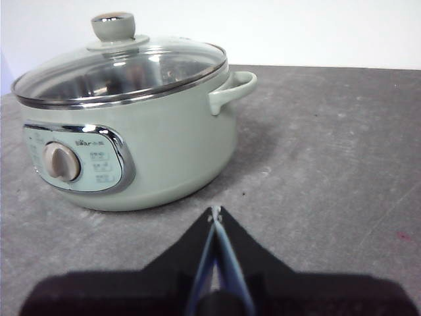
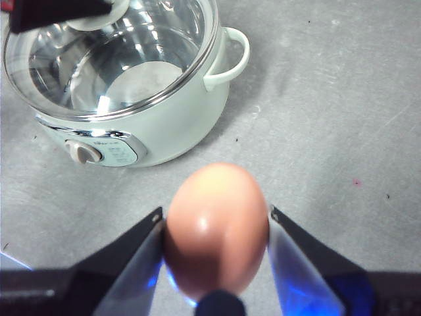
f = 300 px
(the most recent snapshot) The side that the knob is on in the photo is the left.
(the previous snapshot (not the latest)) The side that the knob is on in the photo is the left.
